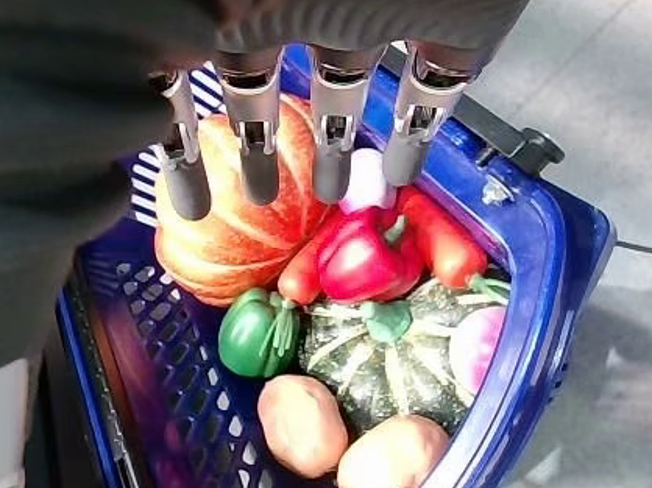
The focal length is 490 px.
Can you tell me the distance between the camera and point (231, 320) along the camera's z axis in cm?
44.5

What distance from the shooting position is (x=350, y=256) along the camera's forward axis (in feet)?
1.295

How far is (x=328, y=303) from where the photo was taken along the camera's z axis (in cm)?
46.4

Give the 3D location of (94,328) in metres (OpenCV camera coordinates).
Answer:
(-0.193, 0.070, 0.391)

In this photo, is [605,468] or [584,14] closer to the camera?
[605,468]

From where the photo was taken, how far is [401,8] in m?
0.088

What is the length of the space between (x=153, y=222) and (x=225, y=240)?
144 millimetres

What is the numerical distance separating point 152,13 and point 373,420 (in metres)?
0.393

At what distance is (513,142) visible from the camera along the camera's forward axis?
0.712ft

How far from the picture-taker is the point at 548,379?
21.2cm

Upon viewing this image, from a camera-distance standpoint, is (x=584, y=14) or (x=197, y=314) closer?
(x=197, y=314)

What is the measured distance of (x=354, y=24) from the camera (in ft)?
0.297

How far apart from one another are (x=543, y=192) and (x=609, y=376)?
389 mm

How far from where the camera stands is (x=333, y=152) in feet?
0.552

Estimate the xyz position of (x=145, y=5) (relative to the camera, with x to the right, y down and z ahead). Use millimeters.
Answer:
(-19, -24, 54)

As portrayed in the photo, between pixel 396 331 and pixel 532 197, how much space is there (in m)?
0.230

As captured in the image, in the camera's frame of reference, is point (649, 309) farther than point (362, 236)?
Yes
